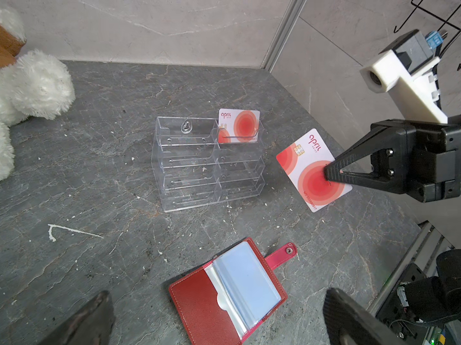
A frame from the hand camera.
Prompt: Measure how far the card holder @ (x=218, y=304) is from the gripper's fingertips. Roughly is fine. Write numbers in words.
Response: twenty-two centimetres

